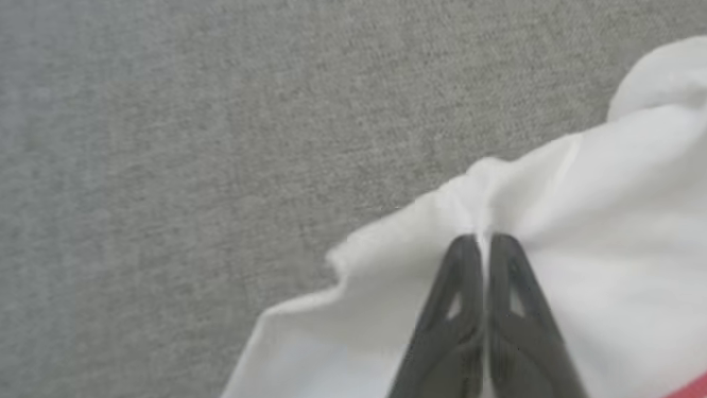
Give the 3D distance separating the point at x=30, y=273 and the point at x=83, y=327. about 0.6 inches
camera to the point at x=283, y=249 distance pls about 4.2 inches
Estimate, in the real 3D scene, the distance from the point at x=364, y=168 to the point at x=137, y=223. about 1.8 inches
Depth to the point at x=30, y=273, please. about 4.5 inches
Find the distance between the point at x=137, y=223 and the camera. about 4.5 inches
Estimate the distance from the camera to the point at x=364, y=168. about 4.4 inches
Please report the distance between the lens and the point at x=603, y=16. about 4.5 inches
